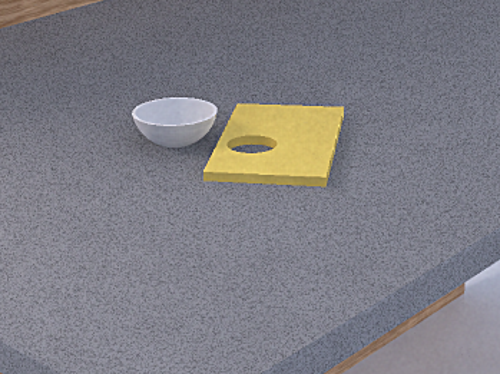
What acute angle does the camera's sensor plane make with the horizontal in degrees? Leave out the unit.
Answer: 67
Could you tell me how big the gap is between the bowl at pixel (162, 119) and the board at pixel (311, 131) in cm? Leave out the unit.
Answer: 1.2
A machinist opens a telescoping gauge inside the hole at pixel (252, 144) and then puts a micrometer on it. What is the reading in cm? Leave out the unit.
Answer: 4.6
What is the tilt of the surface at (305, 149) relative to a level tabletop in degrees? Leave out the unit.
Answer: 0
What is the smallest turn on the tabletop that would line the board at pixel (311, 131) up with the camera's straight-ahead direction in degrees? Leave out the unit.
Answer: 9
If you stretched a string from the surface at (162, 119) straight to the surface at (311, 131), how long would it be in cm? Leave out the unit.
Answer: 14.3
